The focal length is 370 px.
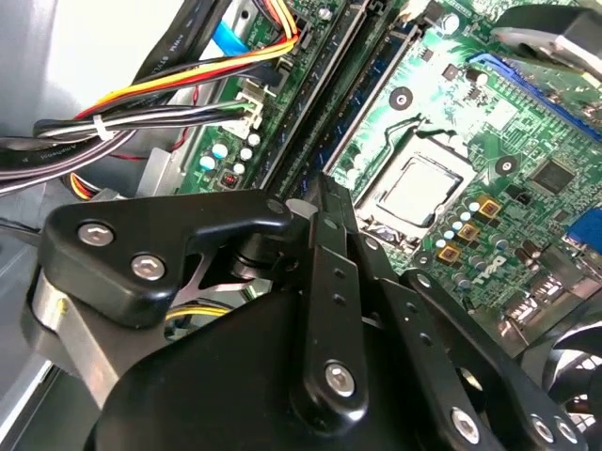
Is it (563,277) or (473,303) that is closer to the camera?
(563,277)

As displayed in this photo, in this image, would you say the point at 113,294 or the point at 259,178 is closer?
the point at 113,294

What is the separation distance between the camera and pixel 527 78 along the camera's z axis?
0.17 m

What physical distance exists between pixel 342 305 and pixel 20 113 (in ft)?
0.70

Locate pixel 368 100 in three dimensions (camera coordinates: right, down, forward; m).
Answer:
(0.032, -0.057, 0.173)

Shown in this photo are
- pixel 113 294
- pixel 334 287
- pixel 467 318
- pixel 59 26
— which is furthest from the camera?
pixel 59 26

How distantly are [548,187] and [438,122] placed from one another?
8.1 centimetres

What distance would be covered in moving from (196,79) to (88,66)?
99mm

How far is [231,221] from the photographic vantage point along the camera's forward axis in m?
0.10

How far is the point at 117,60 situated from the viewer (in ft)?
0.62

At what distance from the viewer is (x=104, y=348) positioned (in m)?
0.07

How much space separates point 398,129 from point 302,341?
5.91 inches

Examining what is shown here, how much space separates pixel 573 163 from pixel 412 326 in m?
0.18

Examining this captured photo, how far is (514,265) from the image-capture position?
246mm

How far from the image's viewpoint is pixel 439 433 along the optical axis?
0.06m

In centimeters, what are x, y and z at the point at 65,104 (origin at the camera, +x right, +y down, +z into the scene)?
(-12.8, -6.4, 20.1)

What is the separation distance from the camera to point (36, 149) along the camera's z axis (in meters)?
0.13

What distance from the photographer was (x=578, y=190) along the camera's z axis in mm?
217

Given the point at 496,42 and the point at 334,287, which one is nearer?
the point at 334,287

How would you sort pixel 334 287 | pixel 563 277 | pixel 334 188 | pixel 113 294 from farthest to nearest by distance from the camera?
1. pixel 563 277
2. pixel 334 188
3. pixel 334 287
4. pixel 113 294

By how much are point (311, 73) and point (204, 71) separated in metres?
0.06

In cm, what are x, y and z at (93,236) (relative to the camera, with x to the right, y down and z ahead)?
(-4.1, 0.3, 7.4)

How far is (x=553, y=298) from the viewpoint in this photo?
248 mm
